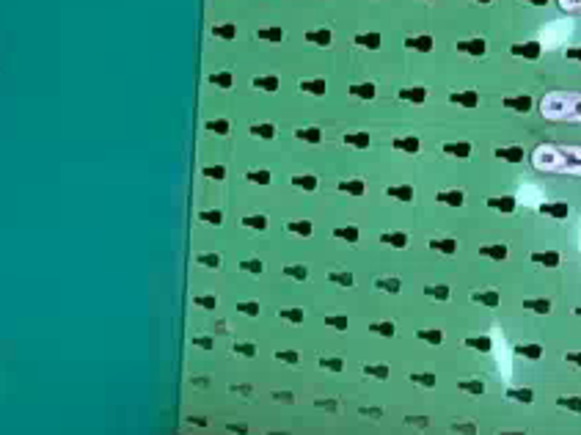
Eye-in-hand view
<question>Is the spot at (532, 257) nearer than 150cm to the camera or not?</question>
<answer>Yes.</answer>
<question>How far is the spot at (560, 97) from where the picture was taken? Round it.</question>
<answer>0.61m.</answer>
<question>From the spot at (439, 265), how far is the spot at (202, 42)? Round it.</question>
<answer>0.36m.</answer>
